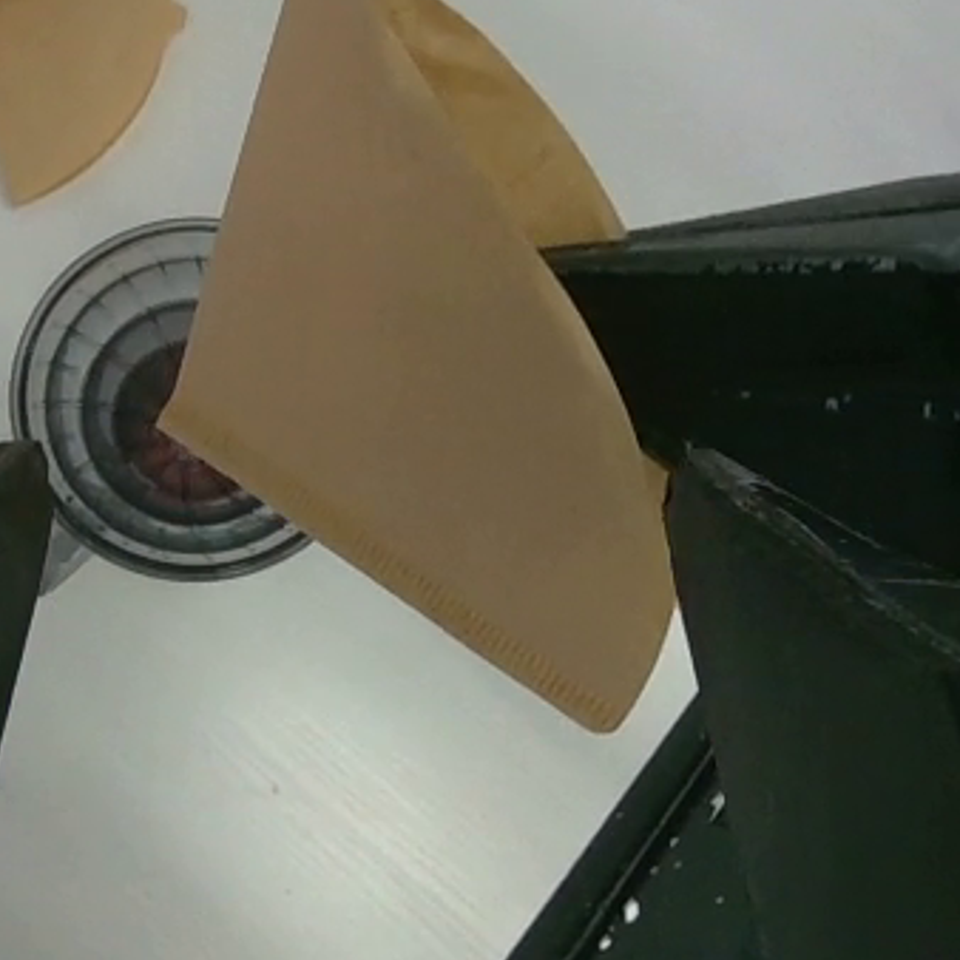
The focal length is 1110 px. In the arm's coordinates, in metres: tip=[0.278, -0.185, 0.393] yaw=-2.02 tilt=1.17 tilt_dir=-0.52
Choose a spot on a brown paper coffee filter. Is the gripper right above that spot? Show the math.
Brown paper coffee filter: pixel (396, 376)
Going straight down, the gripper lands at: (309, 532)
Error right in the picture ≈ 0.012 m
Error up in the picture ≈ 0.024 m
Picture right, in the arm's axes = (cos(yaw), sin(yaw)) = (cos(-2.02), sin(-2.02)) = (-0.434, -0.901)
Picture up, in the arm's axes = (-sin(yaw), cos(yaw)) = (0.901, -0.434)
Move = error right × picture right + error up × picture up = 0.012 × (-0.434, -0.901) + 0.024 × (0.901, -0.434) = (0.016, -0.021) m
Goal = tip + move = (0.278, -0.185) + (0.016, -0.021) = (0.294, -0.206) m
Distance to move = √(0.016² + (-0.021)²) = 0.026 m
Lined up (within 0.02 m)? 0.026 ≥ 0.02, so no
